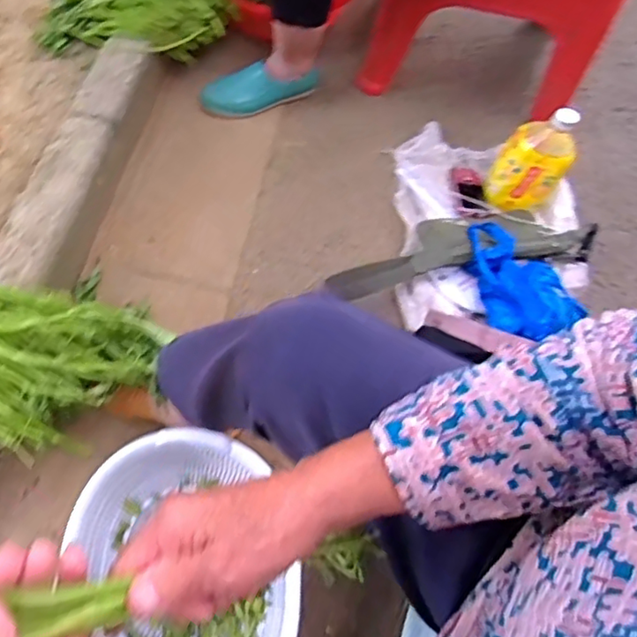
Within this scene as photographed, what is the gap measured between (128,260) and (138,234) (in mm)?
55

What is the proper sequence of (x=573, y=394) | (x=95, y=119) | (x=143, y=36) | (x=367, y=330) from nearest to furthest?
(x=573, y=394) → (x=367, y=330) → (x=95, y=119) → (x=143, y=36)

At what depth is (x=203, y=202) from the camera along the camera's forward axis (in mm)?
1060

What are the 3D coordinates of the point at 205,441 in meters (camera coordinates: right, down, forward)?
(-0.153, 0.157, 0.776)

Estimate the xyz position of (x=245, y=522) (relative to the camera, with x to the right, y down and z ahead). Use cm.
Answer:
(-4.2, 10.6, 32.6)

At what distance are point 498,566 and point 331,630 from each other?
1.458 ft

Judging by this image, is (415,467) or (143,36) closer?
(415,467)

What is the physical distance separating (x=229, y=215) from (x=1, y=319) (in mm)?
481

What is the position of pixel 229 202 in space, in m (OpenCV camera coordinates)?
(-0.173, -0.224, 1.076)

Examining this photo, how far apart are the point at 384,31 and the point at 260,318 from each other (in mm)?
795

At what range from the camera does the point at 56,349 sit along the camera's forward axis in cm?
75.3

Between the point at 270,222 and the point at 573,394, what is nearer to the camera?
the point at 573,394

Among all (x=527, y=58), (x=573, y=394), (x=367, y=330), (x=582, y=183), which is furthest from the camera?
(x=527, y=58)

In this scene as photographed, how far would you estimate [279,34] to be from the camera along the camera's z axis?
97.3 centimetres

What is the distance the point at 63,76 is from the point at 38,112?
122mm

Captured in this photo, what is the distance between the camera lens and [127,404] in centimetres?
82.7

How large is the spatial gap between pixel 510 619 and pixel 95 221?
0.853m

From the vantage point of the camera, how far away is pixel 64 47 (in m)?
1.049

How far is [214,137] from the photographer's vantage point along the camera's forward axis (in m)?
1.100

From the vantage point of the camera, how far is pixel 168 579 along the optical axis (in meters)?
0.326

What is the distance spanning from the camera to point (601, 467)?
352 mm

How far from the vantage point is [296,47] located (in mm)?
999

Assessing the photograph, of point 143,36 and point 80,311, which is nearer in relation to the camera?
point 80,311
